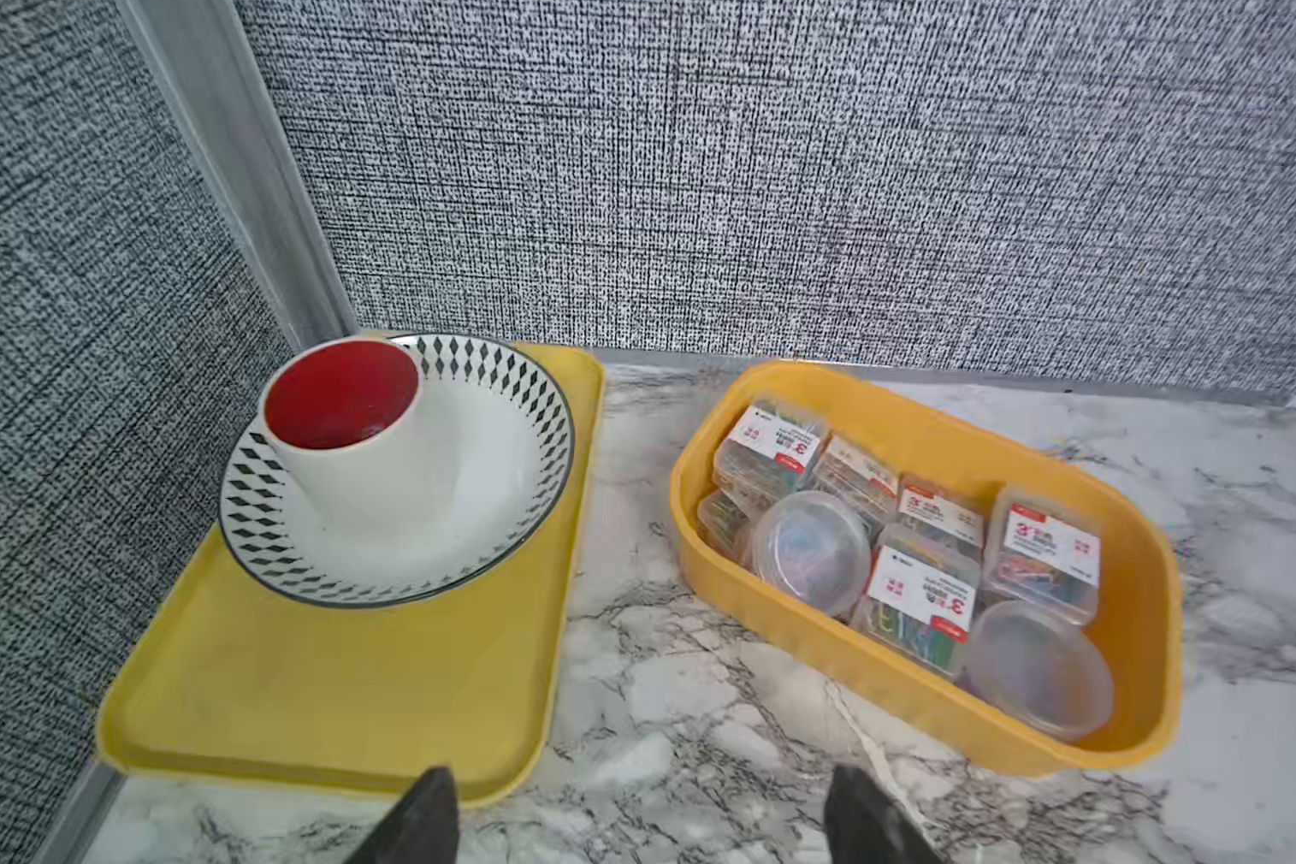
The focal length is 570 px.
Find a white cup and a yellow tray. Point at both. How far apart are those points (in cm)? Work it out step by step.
White cup: pixel (344, 380), depth ~ 31.4 cm
Yellow tray: pixel (269, 689), depth ~ 29.0 cm
Gap in the image plane ~ 15.2 cm
Depth gap = 31.4 - 29.0 = 2.4 cm
Total distance = sqrt(gap in the image plane**2 + depth gap**2) = sqrt(15.2**2 + 2.4**2) = 15.4 cm
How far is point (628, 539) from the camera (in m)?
0.357
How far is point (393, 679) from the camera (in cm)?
29.5
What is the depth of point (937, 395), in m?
0.438
